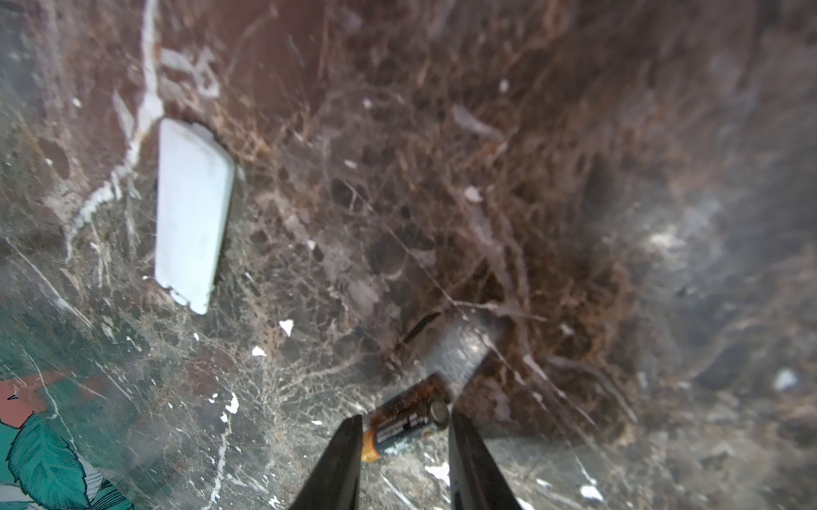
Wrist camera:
Would shifting the marble at column 530, row 177 a little to the right in the picture bring it closer to the battery at column 400, row 426 there? Answer: no
If someone wrongly assumed the battery at column 400, row 426 and the marble at column 530, row 177 were equally far from the camera, would they underestimate or overestimate how big the battery at column 400, row 426 is compared with the marble at column 530, row 177? Answer: underestimate
As the camera sees it, on which side, left or right, is the marble at column 530, row 177 free to be touched without a sideways swipe also catching the battery at column 400, row 426? Answer: right
If I tell someone to run a cable straight from the camera to one object, which needs more cable, the battery at column 400, row 426 or the marble at column 530, row 177? Answer: the battery
